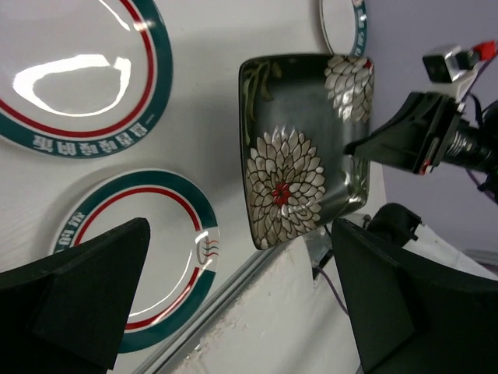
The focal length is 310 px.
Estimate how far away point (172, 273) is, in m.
0.37
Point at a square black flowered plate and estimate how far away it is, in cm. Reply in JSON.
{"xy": [292, 142], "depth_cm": 29.7}
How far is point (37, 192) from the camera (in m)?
0.26
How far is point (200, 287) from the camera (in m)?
0.40
